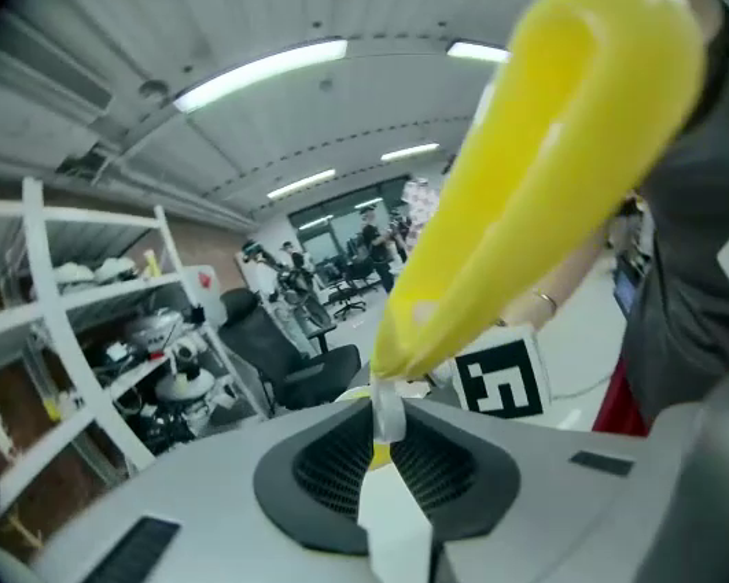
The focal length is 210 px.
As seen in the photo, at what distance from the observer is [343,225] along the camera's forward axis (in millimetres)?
5253

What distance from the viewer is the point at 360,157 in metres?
4.127

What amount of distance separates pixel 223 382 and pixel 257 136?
288.6 centimetres

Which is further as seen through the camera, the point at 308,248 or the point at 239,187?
the point at 308,248

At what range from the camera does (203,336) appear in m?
1.325

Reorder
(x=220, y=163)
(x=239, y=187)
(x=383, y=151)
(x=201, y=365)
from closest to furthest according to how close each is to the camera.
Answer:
(x=201, y=365) < (x=220, y=163) < (x=239, y=187) < (x=383, y=151)

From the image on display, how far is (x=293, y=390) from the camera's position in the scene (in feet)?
3.857

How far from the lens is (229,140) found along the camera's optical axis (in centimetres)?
203.0

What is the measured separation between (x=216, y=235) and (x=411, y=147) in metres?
4.452

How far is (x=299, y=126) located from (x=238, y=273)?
9.177 ft

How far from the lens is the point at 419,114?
295.8 cm

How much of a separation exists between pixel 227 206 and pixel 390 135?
3.513m

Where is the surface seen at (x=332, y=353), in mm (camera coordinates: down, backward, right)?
(467, -1526, -241)

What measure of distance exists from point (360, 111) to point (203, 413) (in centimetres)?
379.2

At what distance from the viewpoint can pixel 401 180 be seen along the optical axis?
17.189ft

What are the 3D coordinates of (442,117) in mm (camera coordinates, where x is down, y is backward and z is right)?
(-3433, -3204, 1474)

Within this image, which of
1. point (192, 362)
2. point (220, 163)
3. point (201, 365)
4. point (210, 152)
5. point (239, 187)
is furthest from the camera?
point (239, 187)

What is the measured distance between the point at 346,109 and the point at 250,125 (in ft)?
4.261

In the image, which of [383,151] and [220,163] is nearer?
[220,163]

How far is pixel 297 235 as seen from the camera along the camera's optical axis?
16.741 feet

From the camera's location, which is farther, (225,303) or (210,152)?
(210,152)

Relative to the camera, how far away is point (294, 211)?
5.049 metres

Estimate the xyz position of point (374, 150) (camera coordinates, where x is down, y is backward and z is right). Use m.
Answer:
(-3.052, -3.985, 0.175)
